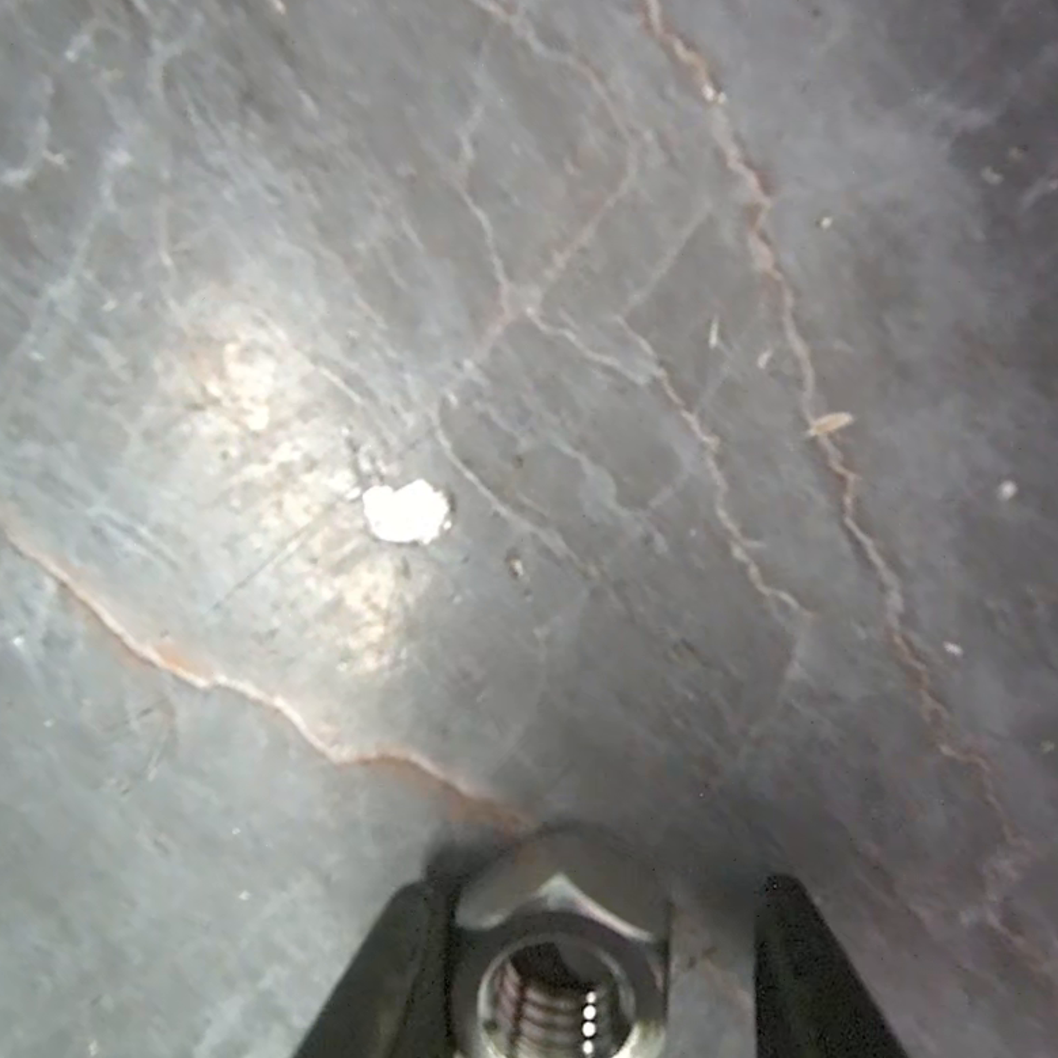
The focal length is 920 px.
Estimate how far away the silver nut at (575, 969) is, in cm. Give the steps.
True span ≈ 2.1 cm
Edges: (455, 969), (668, 969)
Span in pixels = 668 − 455 = 213 px
Distance = focal length × true span ÷ span in pixels = 920 × 2.1 ÷ 213 = 9.1 cm
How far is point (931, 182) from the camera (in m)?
0.083
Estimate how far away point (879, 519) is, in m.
0.089
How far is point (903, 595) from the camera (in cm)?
9.0
